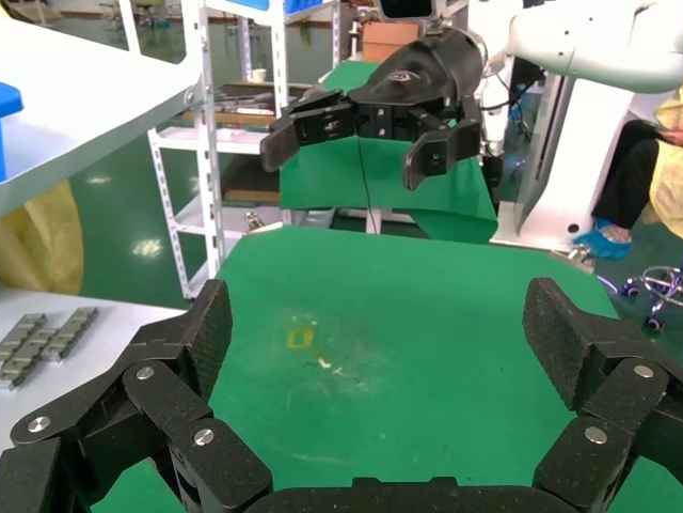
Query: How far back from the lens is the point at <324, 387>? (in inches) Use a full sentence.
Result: Relative to the camera, the point at <324, 387> sits at a depth of 20.4 in.
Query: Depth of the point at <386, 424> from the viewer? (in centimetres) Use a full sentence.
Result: The point at <386, 424> appears at a camera distance of 47.9 cm.
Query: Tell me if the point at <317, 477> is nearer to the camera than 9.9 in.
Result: No
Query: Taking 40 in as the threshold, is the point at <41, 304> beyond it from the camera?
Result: No
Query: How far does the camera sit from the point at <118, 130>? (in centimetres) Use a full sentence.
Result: The distance between the lens and the point at <118, 130> is 50.3 cm.
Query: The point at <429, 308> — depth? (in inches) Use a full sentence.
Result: Along the camera's viewing axis, the point at <429, 308> is 25.5 in out.
